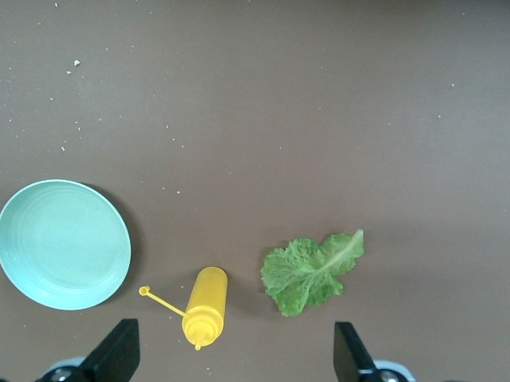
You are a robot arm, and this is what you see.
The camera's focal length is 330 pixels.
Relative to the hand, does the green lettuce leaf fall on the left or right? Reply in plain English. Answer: Right!
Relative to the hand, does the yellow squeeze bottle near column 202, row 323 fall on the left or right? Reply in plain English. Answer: Left!
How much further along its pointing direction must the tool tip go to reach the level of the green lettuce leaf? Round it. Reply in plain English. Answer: The green lettuce leaf: 33 centimetres.
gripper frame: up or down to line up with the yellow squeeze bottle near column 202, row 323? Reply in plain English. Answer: The gripper should go down.
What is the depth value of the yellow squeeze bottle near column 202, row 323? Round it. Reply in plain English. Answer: Somewhere near 37 centimetres.
